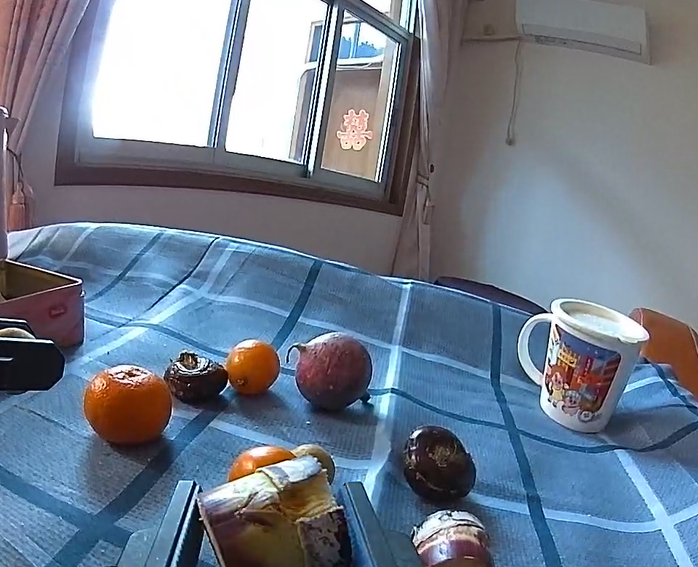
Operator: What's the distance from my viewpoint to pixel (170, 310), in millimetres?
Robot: 388 mm.
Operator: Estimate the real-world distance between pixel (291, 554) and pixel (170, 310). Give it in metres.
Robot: 0.348 m.
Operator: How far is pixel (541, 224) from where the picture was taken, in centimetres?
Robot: 235.0 cm.
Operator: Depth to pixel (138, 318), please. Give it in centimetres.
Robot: 37.0 cm.
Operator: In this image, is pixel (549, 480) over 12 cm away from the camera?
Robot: Yes.
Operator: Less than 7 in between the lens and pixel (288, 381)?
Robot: No.
